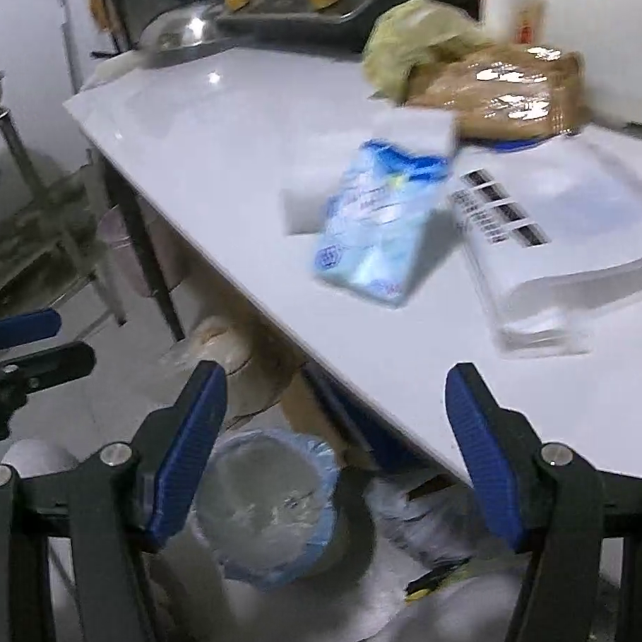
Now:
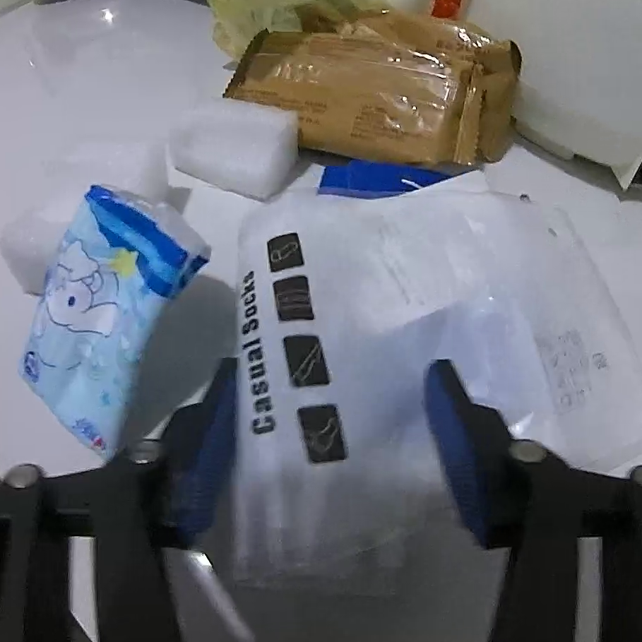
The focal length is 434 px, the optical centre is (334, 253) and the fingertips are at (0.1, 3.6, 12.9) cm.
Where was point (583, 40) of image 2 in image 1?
[615, 43]
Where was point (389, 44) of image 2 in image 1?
[501, 65]
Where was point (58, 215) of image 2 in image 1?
[321, 171]
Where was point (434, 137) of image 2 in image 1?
[542, 120]
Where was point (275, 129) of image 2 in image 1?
[446, 120]
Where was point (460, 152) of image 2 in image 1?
[559, 128]
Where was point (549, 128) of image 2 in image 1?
[606, 106]
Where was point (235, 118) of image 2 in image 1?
[417, 116]
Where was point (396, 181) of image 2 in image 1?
[526, 144]
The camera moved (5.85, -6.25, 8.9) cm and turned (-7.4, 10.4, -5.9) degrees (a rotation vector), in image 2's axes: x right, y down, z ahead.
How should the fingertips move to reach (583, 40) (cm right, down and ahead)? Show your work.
Same point in image 1: (615, 43)
Lens distortion: too large to triangulate
Depth ≈ 15.1 cm
Right of the camera ≈ 11.0 cm
Down from the camera ≈ -9.4 cm
Offset = (right, down, depth) - fingertips = (11.0, -9.4, 15.1) - (0.1, 3.6, 12.9) = (10.9, -13.0, 2.2) cm
Between the fingers? no
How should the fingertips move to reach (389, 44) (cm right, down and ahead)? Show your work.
Same point in image 1: (501, 65)
Lens distortion: too large to triangulate
Depth ≈ 18.1 cm
Right of the camera ≈ 2.5 cm
Down from the camera ≈ -9.6 cm
Offset = (right, down, depth) - fingertips = (2.5, -9.6, 18.1) - (0.1, 3.6, 12.9) = (2.4, -13.2, 5.2) cm
Between the fingers? no
